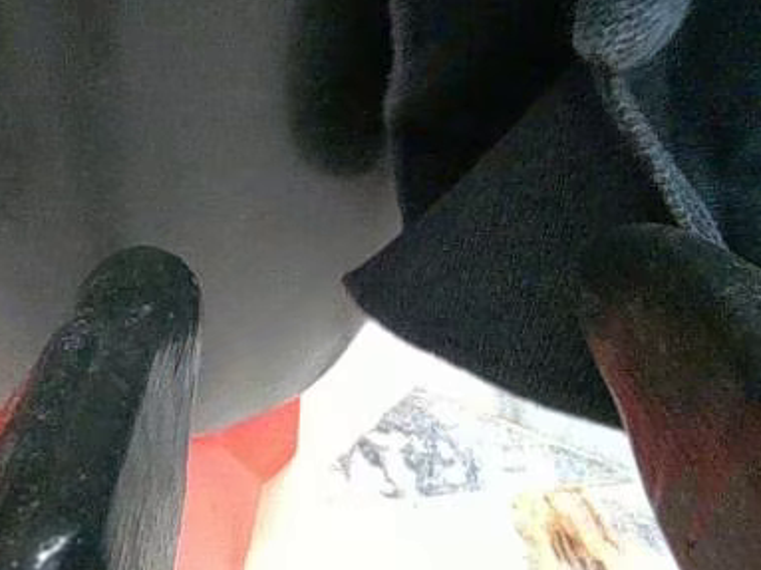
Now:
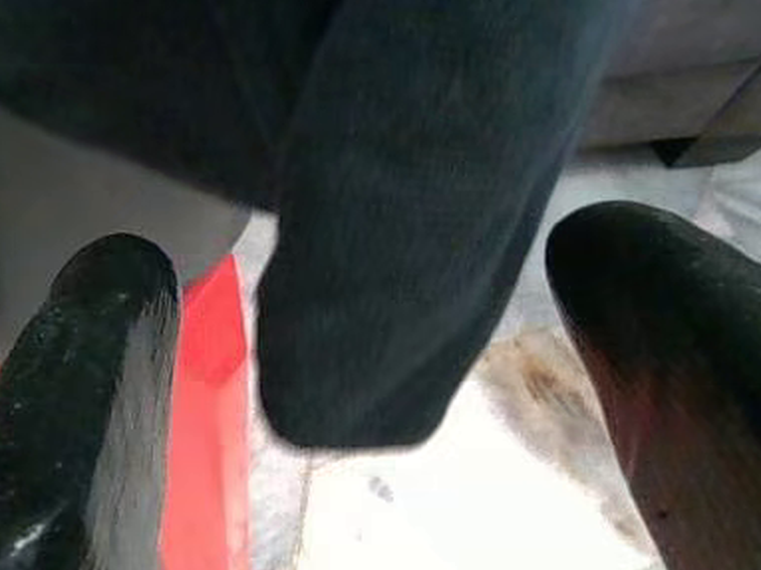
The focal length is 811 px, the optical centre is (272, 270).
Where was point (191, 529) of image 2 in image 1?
out of view
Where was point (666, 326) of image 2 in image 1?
on the gripper
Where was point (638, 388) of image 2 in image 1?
on the gripper
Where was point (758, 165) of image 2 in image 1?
out of view
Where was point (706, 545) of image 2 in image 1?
on the gripper
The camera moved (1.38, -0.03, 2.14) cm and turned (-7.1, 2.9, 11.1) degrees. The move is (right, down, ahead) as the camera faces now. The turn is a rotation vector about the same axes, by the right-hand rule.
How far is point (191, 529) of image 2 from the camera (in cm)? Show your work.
In image 1: out of view, so can't triangulate
Depth by eye ~ 45.6 cm
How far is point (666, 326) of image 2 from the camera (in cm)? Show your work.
In image 1: it moves with the camera, so can't triangulate
Depth by eye ~ 7.8 cm
